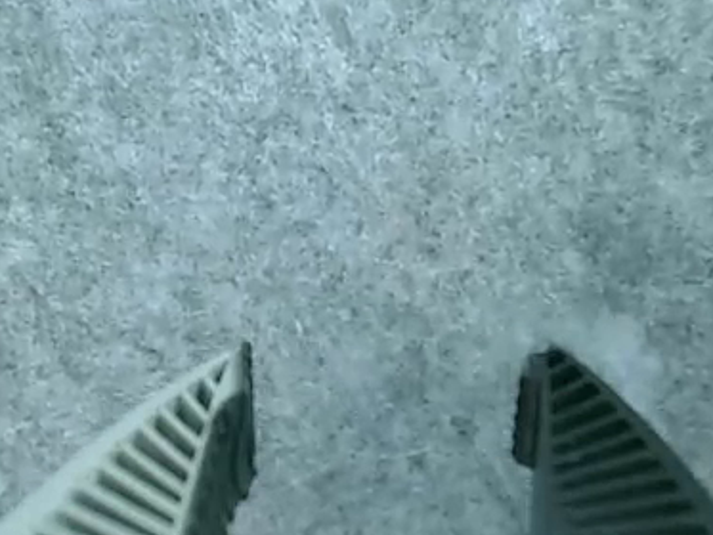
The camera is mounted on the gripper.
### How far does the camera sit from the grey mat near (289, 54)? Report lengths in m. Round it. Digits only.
0.17

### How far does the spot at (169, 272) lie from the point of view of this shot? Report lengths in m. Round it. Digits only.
0.18

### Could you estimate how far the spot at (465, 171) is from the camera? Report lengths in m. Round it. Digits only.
0.18

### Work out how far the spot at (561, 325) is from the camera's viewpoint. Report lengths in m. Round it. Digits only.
0.19

